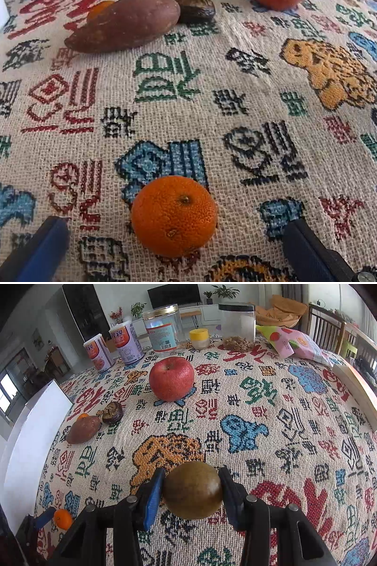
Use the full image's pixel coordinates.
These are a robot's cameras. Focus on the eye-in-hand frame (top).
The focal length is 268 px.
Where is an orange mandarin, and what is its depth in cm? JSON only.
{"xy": [173, 216], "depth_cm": 9.3}
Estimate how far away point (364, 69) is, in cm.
18.9
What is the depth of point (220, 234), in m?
0.112
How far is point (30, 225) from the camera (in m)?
0.112
